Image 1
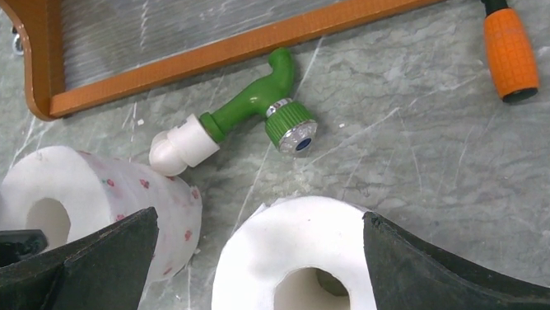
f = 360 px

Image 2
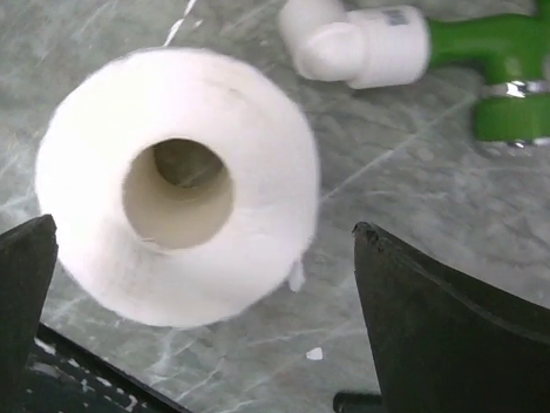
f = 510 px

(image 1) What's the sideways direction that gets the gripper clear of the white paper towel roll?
right
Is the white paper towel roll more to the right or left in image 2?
left
